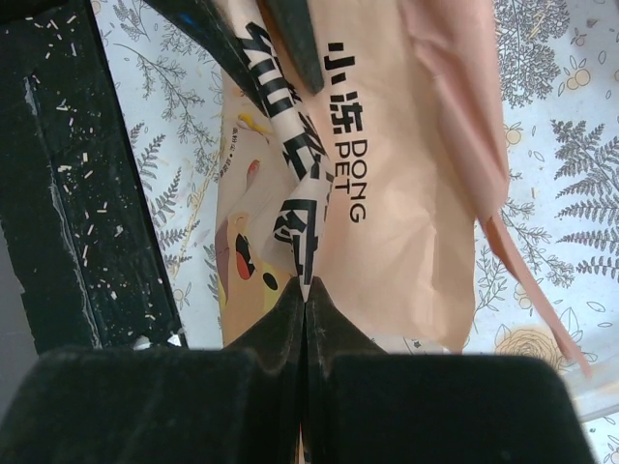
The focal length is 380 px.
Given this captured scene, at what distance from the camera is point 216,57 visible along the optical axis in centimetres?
11.1

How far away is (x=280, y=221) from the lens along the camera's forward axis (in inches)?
4.64

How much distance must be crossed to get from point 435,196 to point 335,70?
5.8cm

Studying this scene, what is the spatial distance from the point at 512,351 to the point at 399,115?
20.9 cm

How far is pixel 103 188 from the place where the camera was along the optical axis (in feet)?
0.982

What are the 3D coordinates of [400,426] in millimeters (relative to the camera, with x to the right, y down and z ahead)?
(7, 15, 30)

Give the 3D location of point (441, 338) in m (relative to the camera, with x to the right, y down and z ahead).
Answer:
(0.049, 0.038, 0.141)

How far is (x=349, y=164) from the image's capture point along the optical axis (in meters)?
0.142

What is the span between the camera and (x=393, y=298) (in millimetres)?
145

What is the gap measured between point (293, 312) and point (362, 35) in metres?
0.095

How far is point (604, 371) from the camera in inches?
10.02

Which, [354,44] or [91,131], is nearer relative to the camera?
[354,44]

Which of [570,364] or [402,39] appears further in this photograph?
[570,364]

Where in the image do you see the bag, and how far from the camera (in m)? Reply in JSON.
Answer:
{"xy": [406, 193], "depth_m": 0.138}

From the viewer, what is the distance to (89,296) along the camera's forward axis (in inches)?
11.78

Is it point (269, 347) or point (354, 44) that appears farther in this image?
point (354, 44)

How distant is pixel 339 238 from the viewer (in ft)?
0.484

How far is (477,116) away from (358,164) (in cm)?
4.4
